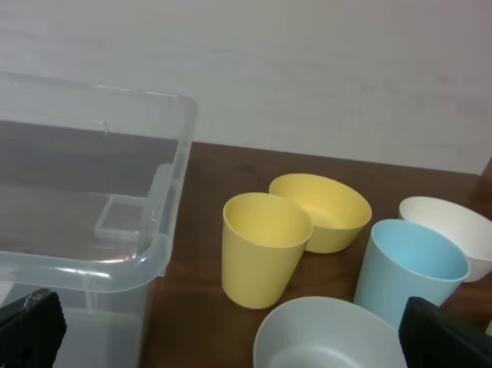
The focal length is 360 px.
> To drag the container at (34, 163) across to the white cup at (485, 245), does it go up or down in the image?
down
> Is the gripper located left or right of the container at (34, 163) in the camera view?
right
> relative to the container at (34, 163), is the white cup left or right in the picture?
right
